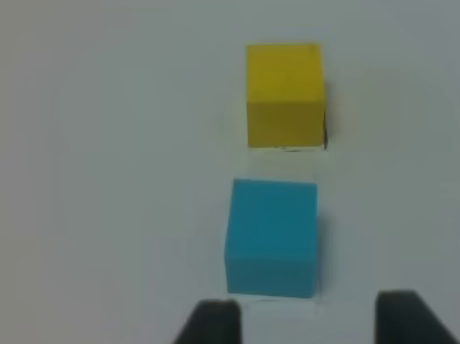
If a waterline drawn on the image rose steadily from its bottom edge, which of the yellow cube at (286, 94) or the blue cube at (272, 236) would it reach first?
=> the blue cube
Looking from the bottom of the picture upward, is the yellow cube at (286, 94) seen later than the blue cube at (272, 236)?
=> yes
